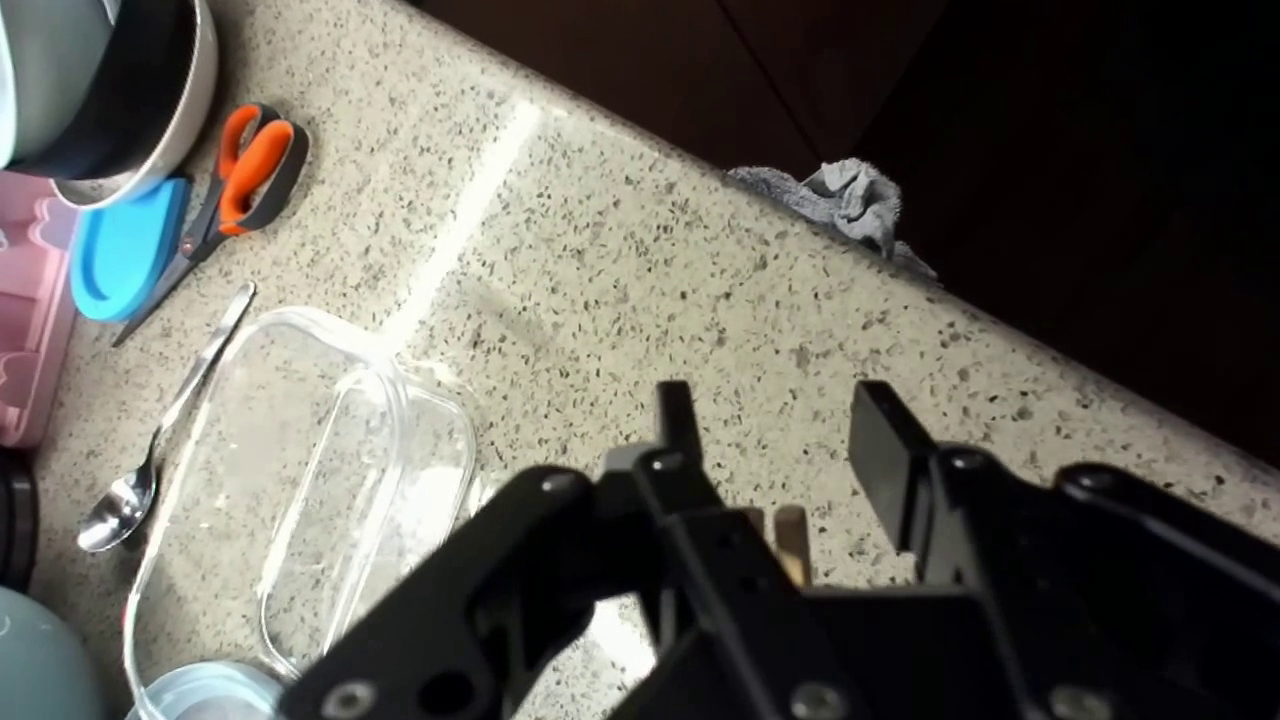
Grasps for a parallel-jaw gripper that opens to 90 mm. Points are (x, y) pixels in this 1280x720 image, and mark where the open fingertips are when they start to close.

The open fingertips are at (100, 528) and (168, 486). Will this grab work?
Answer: Yes

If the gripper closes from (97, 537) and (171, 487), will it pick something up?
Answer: Yes

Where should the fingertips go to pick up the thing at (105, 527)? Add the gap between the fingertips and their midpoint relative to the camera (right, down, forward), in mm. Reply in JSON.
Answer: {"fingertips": [[122, 470], [157, 538]], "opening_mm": 60, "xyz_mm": [-307, 86, 446]}

